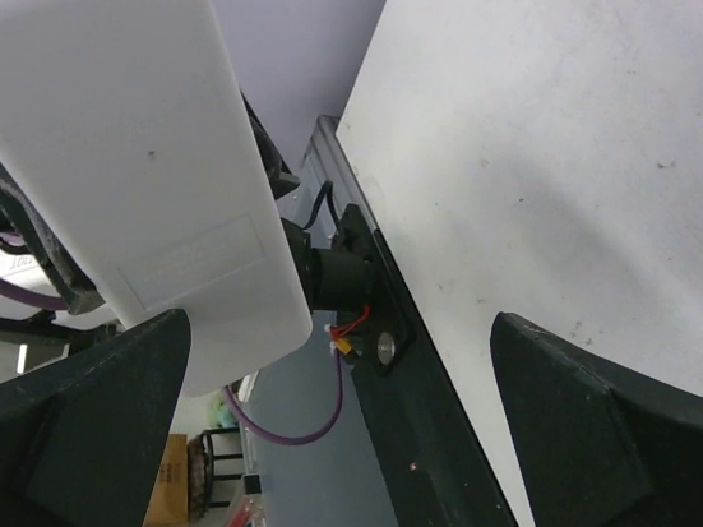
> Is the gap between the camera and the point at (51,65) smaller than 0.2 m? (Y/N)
Y
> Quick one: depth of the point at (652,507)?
~0.072 m
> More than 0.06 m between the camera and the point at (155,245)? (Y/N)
Y
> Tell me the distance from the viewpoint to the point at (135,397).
~0.111 m
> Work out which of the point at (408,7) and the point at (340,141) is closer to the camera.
the point at (408,7)
